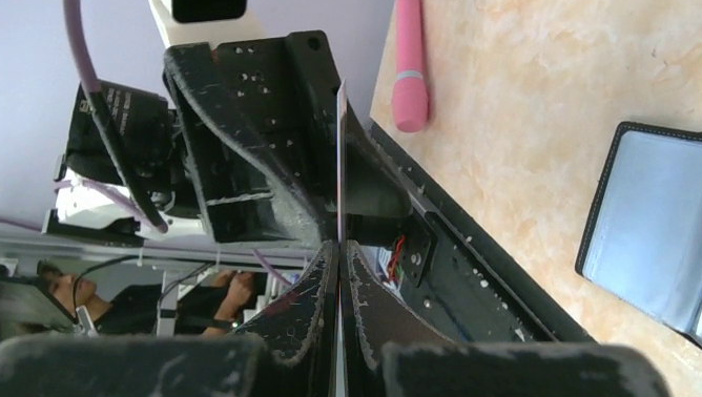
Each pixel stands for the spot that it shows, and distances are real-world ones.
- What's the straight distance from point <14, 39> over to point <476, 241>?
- 70.2 cm.
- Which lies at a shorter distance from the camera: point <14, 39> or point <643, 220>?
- Point <643, 220>.
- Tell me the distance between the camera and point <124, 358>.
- 3.2 cm.
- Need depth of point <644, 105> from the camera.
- 27.2 cm.
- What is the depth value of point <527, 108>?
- 37.9 cm.
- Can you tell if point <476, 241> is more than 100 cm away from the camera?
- No.
